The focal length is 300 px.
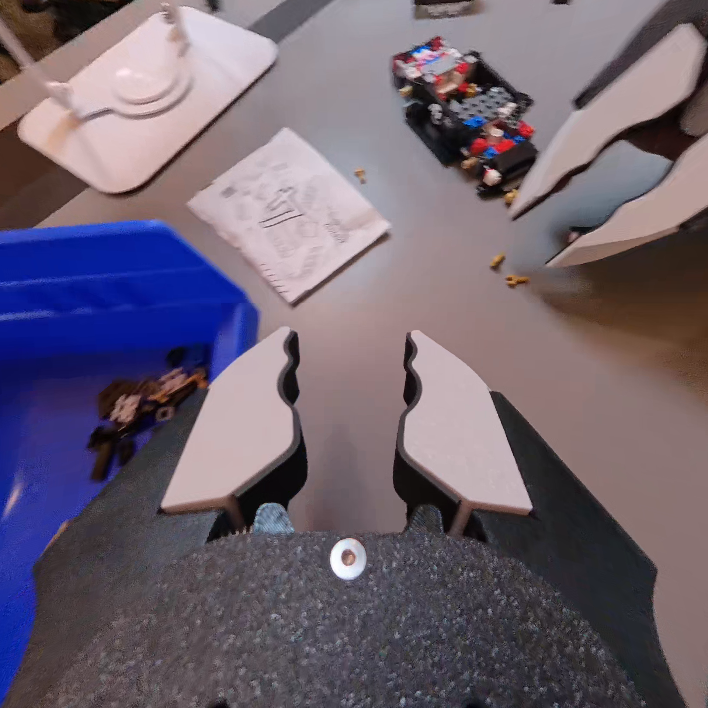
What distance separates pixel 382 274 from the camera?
0.222 metres

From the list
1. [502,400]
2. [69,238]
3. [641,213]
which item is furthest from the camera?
[641,213]

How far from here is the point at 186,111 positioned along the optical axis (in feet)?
0.922

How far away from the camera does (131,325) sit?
0.603 ft

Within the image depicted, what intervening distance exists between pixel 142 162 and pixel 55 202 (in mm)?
84

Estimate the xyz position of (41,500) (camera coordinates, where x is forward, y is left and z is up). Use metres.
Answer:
(0.187, 0.197, -0.092)

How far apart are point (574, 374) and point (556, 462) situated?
15.5 centimetres

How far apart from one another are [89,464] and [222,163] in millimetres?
257

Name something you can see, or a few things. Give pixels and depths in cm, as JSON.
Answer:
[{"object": "table", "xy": [532, 237], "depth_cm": 22.3}]

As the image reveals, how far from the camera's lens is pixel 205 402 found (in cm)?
8.5

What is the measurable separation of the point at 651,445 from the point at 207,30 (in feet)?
1.762

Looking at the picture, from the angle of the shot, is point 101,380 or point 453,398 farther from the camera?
point 101,380

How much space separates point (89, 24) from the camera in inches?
52.70

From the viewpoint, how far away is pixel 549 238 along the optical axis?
222 mm

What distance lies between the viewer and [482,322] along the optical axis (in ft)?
0.677

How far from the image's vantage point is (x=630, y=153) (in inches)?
9.39

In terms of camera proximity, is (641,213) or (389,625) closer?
(389,625)

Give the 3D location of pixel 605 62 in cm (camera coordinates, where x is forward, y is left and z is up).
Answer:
(26.9, -22.7, 26.4)
